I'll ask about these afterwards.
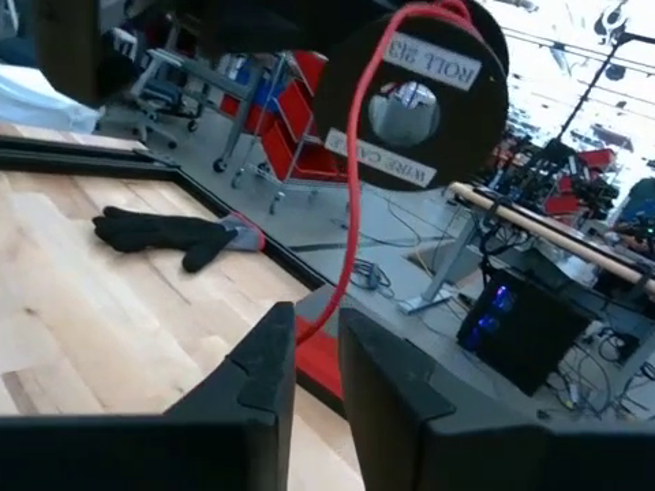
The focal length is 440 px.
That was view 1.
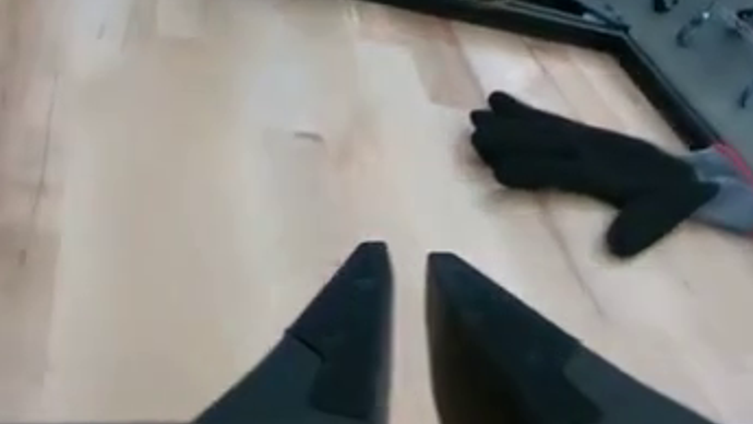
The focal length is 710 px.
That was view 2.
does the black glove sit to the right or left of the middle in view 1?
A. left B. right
A
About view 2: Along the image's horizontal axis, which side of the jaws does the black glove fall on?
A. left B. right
B
